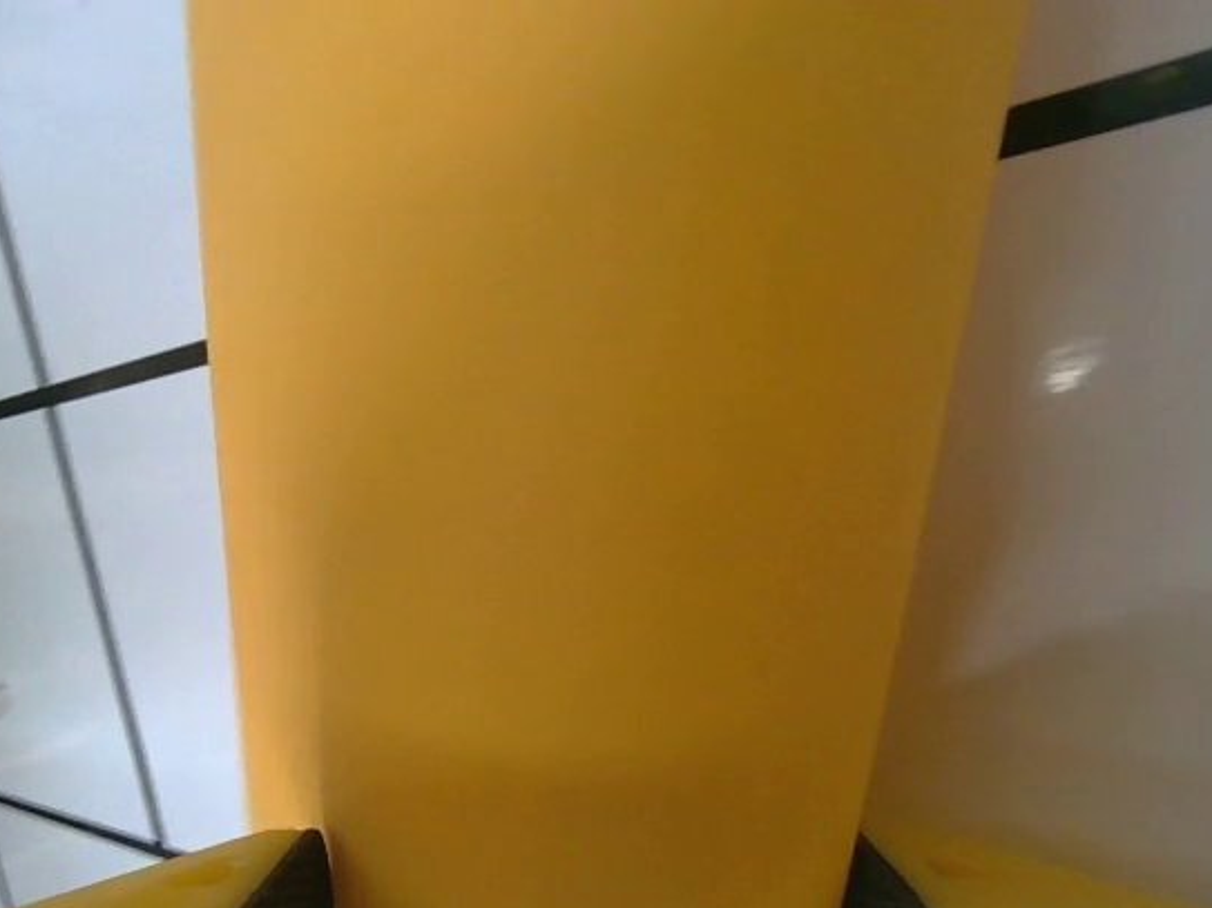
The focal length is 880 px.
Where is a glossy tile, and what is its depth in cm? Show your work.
Location: (1083, 681)
Endpoints: (1072, 146), (1072, 860)
Size in the image = 860 − 146 = 714 px
True size ≈ 6.5 cm
Distance from the camera = focal length × true size ÷ size in the image = 880 × 6.5 ÷ 714 = 8.0 cm
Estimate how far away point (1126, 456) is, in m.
0.074
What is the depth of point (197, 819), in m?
0.181
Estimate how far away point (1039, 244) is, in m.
0.074
